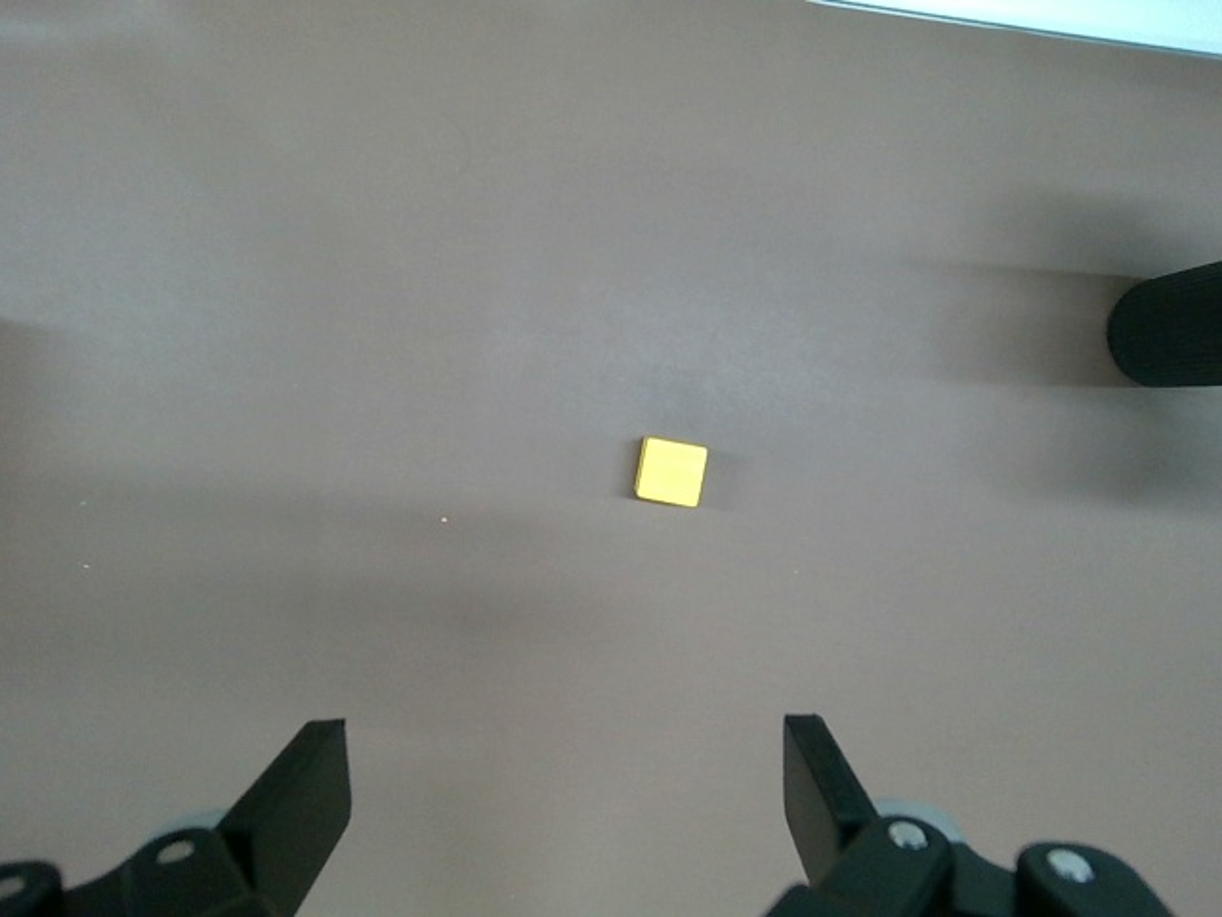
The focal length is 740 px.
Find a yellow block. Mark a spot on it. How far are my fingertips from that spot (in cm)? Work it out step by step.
Where the fingertips would meet: pixel (567, 730), depth ≈ 16.4 cm
Yellow block: pixel (669, 476), depth ≈ 59.7 cm
Ahead = object depth - fingertip depth = 59.7 - 16.4 = 43.3 cm
Right of the fingertips ≈ 5.4 cm
Down from the fingertips ≈ -4.8 cm
Distance = √(ahead² + right² + down²) = √(43.3² + 5.4² + (-4.8)²) = 43.9 cm
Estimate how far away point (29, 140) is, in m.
0.616
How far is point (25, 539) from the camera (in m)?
0.636
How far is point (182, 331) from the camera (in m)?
0.629
